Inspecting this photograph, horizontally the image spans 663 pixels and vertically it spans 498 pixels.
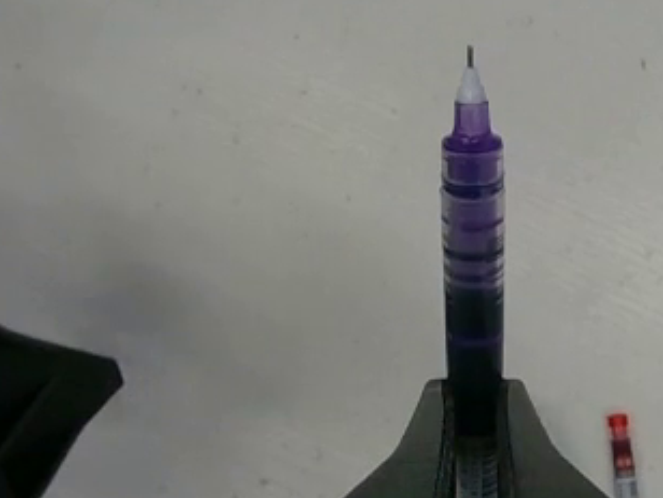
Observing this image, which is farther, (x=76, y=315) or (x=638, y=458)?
(x=76, y=315)

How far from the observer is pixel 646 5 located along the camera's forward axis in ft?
1.287

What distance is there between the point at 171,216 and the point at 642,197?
0.229 meters

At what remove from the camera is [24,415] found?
0.989 feet

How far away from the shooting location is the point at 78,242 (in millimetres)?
446

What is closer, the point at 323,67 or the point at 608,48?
the point at 608,48

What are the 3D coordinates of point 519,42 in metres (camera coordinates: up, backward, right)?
(0.100, -0.405, 0.091)

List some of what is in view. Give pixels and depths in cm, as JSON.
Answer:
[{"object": "purple pen", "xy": [472, 218], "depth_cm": 12.4}]

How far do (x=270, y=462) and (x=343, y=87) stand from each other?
0.605 feet

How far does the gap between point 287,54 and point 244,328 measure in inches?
5.34

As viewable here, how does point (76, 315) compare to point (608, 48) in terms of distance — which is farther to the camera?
point (76, 315)

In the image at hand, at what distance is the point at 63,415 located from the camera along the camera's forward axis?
1.031ft

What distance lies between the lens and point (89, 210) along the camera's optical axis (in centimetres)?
44.6

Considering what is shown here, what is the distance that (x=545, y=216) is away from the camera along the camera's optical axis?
15.55 inches

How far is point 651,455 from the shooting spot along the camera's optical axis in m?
0.374

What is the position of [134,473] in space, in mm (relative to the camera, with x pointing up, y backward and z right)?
(-109, -430, -93)

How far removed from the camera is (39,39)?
1.509 feet

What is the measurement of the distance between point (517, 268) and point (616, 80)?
102 mm
